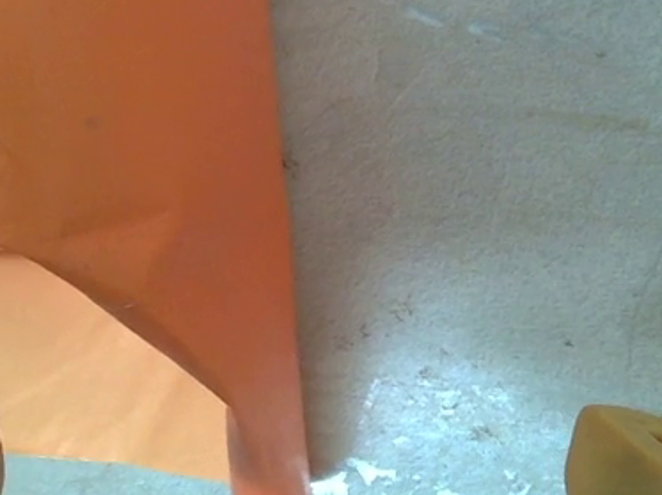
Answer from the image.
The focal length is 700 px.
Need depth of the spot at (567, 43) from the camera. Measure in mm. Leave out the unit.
107
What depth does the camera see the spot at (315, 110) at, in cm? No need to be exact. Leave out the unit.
12
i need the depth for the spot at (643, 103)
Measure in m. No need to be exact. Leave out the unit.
0.11
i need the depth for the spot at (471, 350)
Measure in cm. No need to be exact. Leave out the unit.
12
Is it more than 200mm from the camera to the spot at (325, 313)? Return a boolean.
False
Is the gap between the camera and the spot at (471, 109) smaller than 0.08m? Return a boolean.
False
